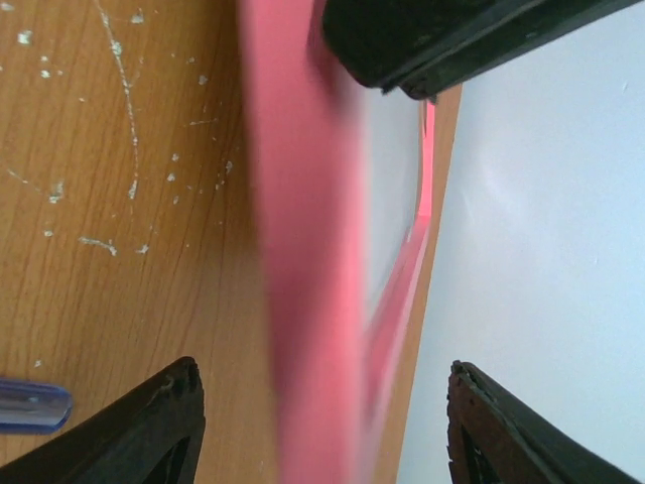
Q: Find which of pixel x=231, y=336 and pixel x=310, y=170 lies farther from the camera.
A: pixel x=231, y=336
Q: Find which of pixel x=77, y=265 and pixel x=315, y=150 lies farther from the camera.
A: pixel x=77, y=265
Q: Find which of pixel x=256, y=232 and pixel x=111, y=300 lies farther from the camera.
A: pixel x=256, y=232
Q: Tell me how far into the scene pixel x=49, y=273 sits, measured from the camera. Give it in inches.
A: 7.5 inches
Q: How far apart are pixel x=231, y=336 and pixel x=77, y=265 in real space, point to point? Give it in inches.
A: 4.7 inches
Q: I need the actual distance from pixel x=310, y=170 to pixel x=111, y=300, not the on-screen one. Give it in inches.
A: 7.3 inches
